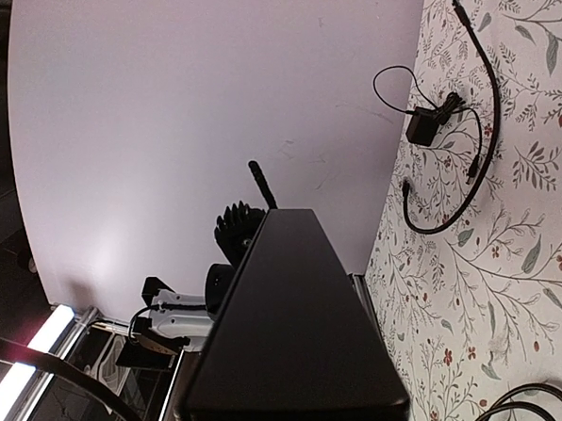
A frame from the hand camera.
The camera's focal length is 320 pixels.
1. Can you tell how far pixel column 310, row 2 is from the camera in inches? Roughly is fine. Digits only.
20
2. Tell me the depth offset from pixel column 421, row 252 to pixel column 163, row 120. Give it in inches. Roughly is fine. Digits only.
7
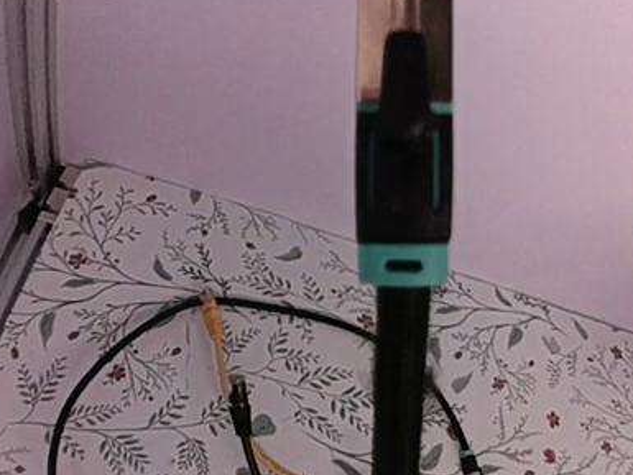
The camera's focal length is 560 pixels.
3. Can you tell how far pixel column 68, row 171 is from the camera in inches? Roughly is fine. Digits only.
20
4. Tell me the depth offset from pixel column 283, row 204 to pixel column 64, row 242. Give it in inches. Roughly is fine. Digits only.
-3
